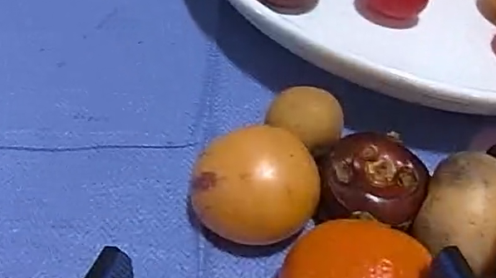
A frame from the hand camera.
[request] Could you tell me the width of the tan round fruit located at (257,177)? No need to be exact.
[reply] 0.04 metres
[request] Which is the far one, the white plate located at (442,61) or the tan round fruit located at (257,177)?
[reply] the white plate
